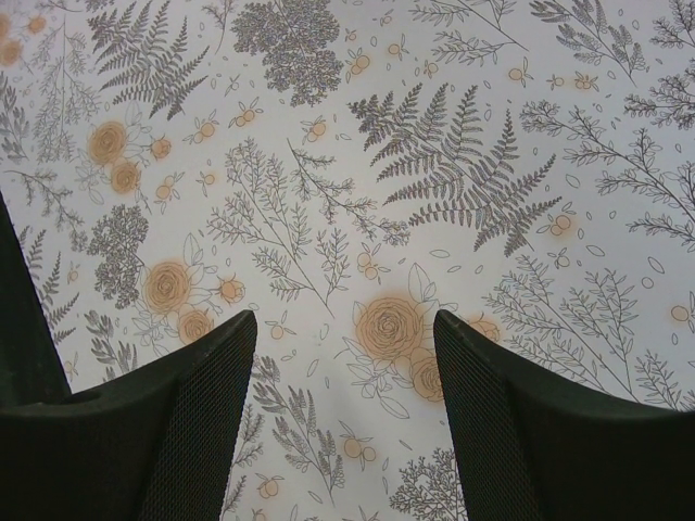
| real distance pixel (624, 165) to pixel (150, 365) | 27.7 cm |
| Distance (pixel (52, 294), pixel (134, 80)) | 19.5 cm |
| pixel (52, 294) depth value | 34.7 cm |
| pixel (134, 80) depth (from camera) | 36.9 cm |
| pixel (648, 88) z-depth | 25.9 cm |
| less depth (pixel (624, 165) vs pixel (150, 365)) | pixel (150, 365) |
| pixel (677, 218) compared to pixel (515, 426), nearer | pixel (515, 426) |
